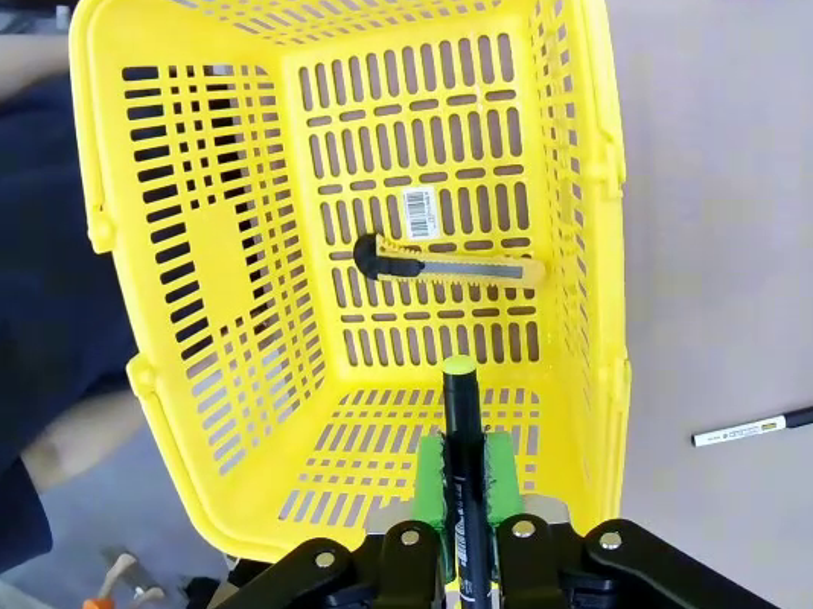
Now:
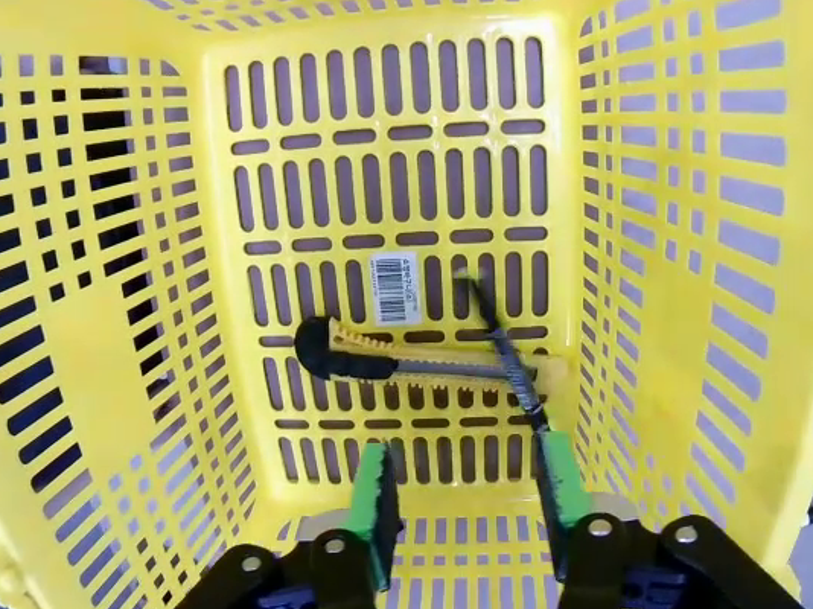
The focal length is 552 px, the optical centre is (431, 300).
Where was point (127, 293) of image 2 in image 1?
[238, 211]
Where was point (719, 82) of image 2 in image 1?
[559, 50]
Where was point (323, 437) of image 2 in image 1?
[375, 328]
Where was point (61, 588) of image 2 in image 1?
[180, 391]
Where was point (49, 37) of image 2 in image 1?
[185, 54]
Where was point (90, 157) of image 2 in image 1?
[214, 126]
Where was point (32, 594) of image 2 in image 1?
[159, 394]
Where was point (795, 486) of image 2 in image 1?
[602, 275]
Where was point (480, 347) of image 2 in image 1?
[482, 254]
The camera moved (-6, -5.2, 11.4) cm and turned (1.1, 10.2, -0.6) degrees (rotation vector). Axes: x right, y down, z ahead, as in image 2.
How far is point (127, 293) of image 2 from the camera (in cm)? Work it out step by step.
In image 1: (238, 211)
Lens distortion: too large to triangulate
Depth by eye ≈ 21.5 cm
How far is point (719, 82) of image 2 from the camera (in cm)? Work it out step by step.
In image 1: (559, 50)
Lens distortion: too large to triangulate
Depth by eye ≈ 12.8 cm
